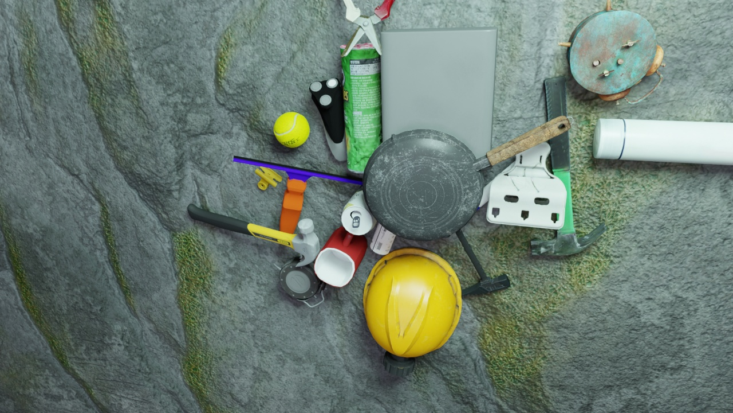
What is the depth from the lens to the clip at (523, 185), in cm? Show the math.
Edge pixels: (482, 195), (567, 195)
Real size parallel to the image plane ≈ 14.5 cm
Size in the image = 567 − 482 = 85 px
Focal length ≈ 530 px
Depth = focal length × real size ÷ size in the image = 530 × 14.5 ÷ 85 = 90.4 cm
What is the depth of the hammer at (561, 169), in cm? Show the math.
Edge pixels: (564, 77), (549, 255)
Real size parallel to the image plane ≈ 30.9 cm
Size in the image = √((564 − 549)² + (255 − 77)²) = 179 px
Depth = focal length × real size ÷ size in the image = 530 × 30.9 ÷ 179 = 91.5 cm
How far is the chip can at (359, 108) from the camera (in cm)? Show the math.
Edge pixels: (358, 43), (363, 171)
Real size parallel to the image plane ≈ 22.6 cm
Size in the image = √((363 − 358)² + (171 − 43)²) = 128 px
Depth = focal length × real size ÷ size in the image = 530 × 22.6 ÷ 128 = 93.6 cm
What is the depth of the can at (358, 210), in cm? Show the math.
Edge pixels: (352, 196), (368, 232)
Real size parallel to the image plane ≈ 7.4 cm
Size in the image = √((368 − 352)² + (232 − 196)²) = 39 px
Depth = focal length × real size ÷ size in the image = 530 × 7.4 ÷ 39 = 100.6 cm
